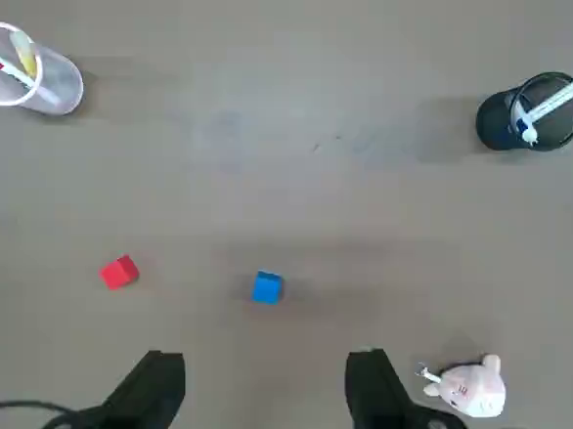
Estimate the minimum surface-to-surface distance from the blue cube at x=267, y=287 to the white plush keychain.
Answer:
25 cm
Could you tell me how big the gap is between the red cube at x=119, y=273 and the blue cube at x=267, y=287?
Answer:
17 cm
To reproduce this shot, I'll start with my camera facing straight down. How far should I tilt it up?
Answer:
7°
